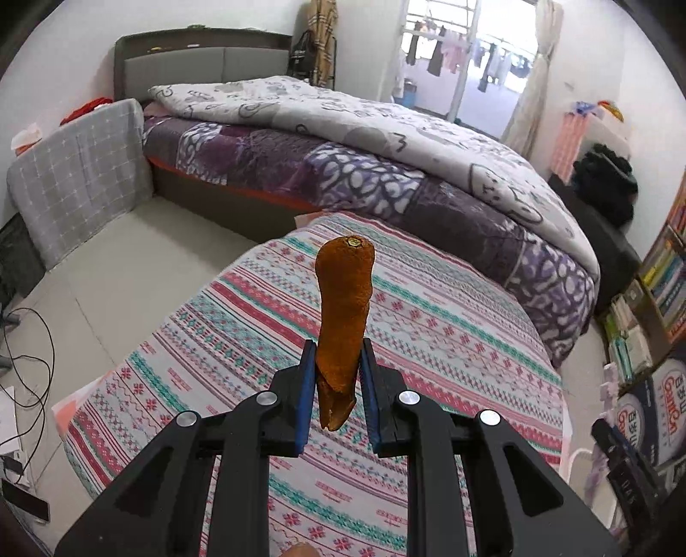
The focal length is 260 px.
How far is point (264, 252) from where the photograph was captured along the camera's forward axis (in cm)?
42.6

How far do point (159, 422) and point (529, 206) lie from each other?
30.58 inches

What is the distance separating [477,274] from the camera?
0.48m

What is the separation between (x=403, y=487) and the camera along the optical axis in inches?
8.34

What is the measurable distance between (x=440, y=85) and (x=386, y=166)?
94.25 inches

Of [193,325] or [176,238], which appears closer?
[193,325]

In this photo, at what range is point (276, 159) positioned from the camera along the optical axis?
604 mm

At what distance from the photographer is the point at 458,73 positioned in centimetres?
170.6

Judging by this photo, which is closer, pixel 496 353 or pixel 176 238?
pixel 496 353

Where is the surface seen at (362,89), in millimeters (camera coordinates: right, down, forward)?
(245, -1899, 2070)

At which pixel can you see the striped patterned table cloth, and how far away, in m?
[449,334], 0.353 m

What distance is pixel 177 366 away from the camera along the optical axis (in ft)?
0.87

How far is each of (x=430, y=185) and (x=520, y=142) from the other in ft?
6.46

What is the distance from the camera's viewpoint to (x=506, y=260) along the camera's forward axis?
46.7 centimetres

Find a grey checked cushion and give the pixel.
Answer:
(77, 176)

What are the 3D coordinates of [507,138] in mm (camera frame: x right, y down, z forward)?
(1470, -1256, 1678)

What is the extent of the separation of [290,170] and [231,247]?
1.206 feet

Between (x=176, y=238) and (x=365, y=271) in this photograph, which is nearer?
(x=365, y=271)

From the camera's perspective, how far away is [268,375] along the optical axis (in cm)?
28.5
